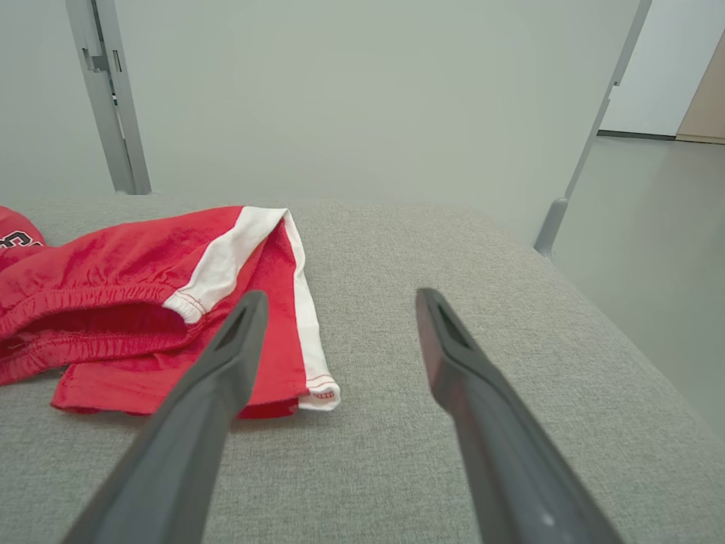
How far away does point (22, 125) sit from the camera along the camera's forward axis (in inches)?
24.78

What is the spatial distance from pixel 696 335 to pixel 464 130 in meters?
1.00

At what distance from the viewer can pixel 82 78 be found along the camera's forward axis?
24.17 inches

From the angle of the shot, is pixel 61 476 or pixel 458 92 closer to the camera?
pixel 61 476

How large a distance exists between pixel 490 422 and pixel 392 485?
0.15m

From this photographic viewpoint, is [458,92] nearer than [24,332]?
No

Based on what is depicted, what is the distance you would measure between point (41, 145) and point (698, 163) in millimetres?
3779

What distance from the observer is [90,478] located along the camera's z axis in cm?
16.5

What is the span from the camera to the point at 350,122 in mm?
759

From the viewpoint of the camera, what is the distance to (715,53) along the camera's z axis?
2.79m

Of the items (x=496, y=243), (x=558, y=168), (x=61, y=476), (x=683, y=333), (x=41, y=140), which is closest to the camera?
(x=61, y=476)

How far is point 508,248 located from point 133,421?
1.278 feet

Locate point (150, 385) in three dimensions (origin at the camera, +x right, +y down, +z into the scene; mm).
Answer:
(-117, 63, 194)

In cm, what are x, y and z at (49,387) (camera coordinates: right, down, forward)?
(-18.1, 6.7, 19.5)

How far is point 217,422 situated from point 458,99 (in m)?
0.84

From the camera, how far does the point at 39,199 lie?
39.4 cm

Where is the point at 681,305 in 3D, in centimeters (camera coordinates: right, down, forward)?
(110.6, 11.7, 136.4)

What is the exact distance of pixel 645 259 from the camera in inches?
65.00

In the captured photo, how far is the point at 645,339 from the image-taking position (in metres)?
1.17

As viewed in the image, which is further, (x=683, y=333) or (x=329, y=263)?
(x=683, y=333)

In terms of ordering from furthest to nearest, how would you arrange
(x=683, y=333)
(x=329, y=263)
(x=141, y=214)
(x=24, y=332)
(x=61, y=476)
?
(x=683, y=333) > (x=141, y=214) > (x=329, y=263) > (x=24, y=332) > (x=61, y=476)

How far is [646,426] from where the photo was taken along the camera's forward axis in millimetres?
247

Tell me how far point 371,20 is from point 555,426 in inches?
27.84
